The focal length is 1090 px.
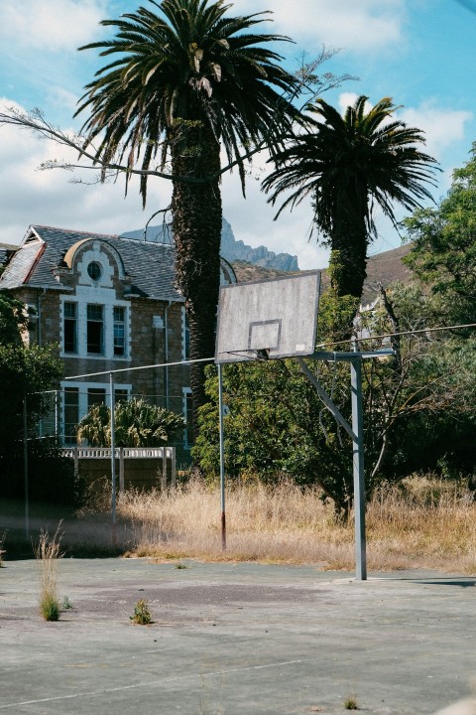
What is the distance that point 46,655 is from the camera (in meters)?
9.16

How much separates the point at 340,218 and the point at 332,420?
33.7 feet

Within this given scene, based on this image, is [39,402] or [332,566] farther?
[39,402]

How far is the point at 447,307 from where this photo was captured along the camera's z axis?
37.8 meters

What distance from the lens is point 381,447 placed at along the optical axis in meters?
23.1

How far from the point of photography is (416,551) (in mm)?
17781

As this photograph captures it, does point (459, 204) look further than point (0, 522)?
Yes

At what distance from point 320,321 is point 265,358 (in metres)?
8.81

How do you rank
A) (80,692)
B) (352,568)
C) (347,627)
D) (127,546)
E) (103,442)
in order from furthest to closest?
(103,442) → (127,546) → (352,568) → (347,627) → (80,692)

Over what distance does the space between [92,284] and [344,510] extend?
24055mm

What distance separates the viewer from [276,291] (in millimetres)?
16141

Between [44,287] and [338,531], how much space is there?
23859 mm

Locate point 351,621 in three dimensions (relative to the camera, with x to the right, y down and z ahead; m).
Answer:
(1.17, 2.70, 11.16)

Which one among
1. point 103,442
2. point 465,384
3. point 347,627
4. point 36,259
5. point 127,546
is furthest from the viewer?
point 36,259

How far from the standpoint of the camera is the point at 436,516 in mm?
20641

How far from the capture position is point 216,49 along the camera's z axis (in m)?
29.2

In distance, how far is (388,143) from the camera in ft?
104

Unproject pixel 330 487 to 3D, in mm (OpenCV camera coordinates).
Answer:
(1871, 2612, 21953)

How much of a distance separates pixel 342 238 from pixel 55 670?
23685 mm

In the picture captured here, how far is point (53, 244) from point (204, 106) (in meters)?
16.7

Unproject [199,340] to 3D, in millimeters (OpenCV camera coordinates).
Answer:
(-997, -453, 28406)

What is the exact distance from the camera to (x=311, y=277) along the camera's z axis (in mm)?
15797

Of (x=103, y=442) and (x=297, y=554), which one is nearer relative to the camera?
(x=297, y=554)
